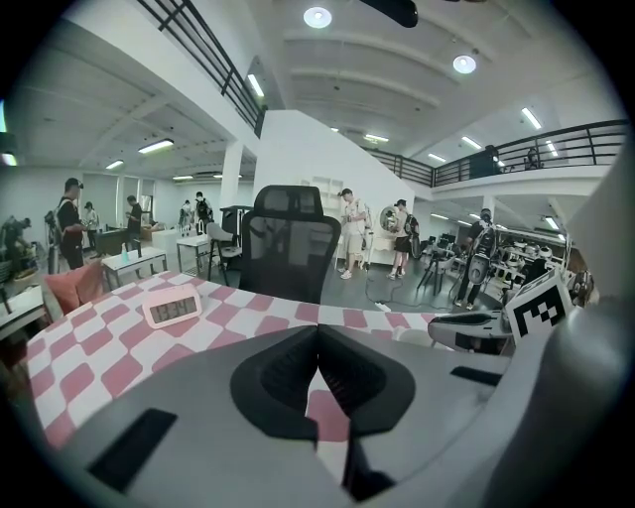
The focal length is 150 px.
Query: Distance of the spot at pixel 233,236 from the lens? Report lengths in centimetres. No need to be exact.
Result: roughly 224 centimetres
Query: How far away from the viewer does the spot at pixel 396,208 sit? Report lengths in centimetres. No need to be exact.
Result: roughly 355 centimetres
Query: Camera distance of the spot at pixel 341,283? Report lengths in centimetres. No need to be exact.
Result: roughly 269 centimetres
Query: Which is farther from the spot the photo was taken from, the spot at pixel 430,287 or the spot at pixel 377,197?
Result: the spot at pixel 377,197
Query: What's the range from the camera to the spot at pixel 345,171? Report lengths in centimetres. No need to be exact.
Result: roughly 335 centimetres
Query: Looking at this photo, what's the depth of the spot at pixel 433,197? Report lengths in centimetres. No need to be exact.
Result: roughly 486 centimetres
